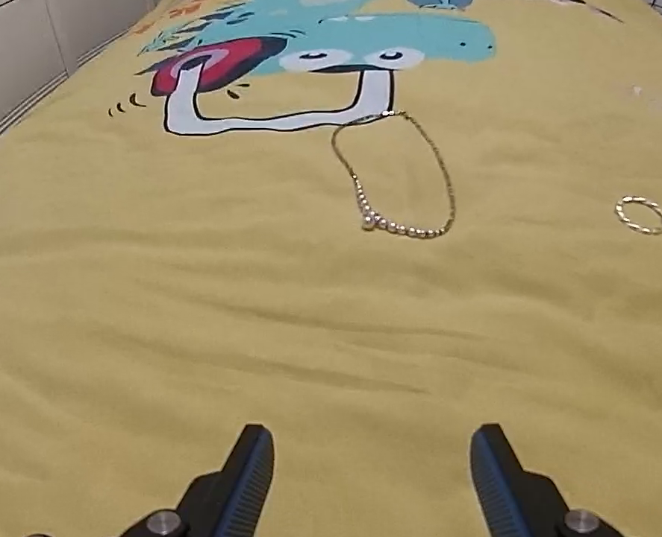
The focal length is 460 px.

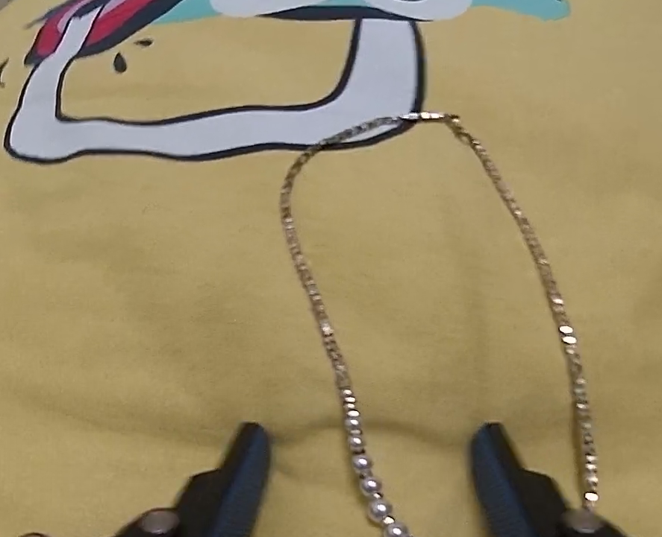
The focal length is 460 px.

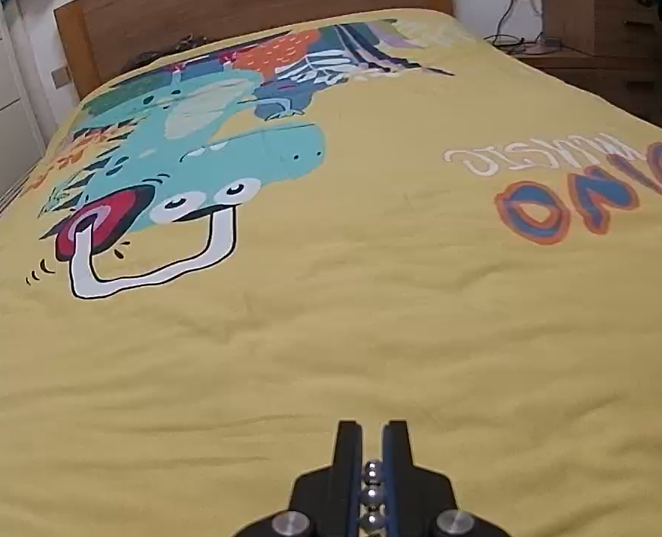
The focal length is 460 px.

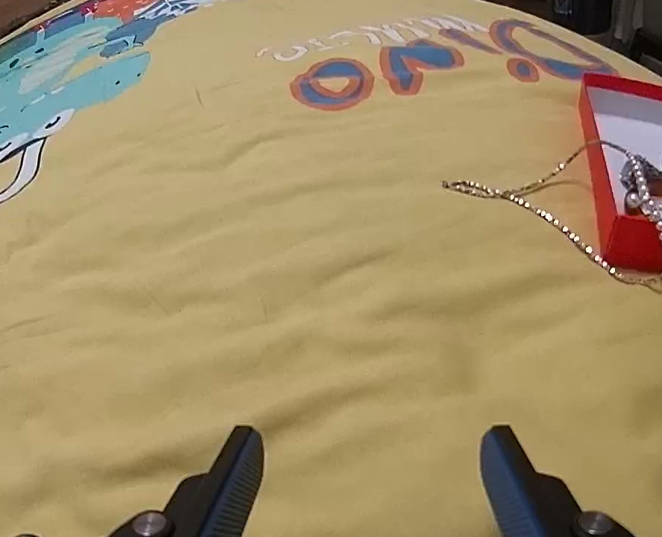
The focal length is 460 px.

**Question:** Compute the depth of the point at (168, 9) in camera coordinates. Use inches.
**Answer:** The point at (168, 9) sits about 38.8 inches away.

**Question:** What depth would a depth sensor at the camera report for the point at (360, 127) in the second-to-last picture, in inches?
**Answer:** Approximately 29.0 inches.

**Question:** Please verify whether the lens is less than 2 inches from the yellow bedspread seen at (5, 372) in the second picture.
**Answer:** nope

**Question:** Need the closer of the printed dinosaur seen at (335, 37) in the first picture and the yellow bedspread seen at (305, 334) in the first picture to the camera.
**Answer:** It's the yellow bedspread.

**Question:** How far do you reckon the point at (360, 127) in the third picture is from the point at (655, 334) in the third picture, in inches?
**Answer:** Estimated: 22.3 inches.

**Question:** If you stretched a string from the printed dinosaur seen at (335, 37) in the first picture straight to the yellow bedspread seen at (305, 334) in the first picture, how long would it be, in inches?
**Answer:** ~18.9 inches

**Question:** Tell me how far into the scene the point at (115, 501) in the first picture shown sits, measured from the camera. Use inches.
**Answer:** I'd say 6.9 inches.

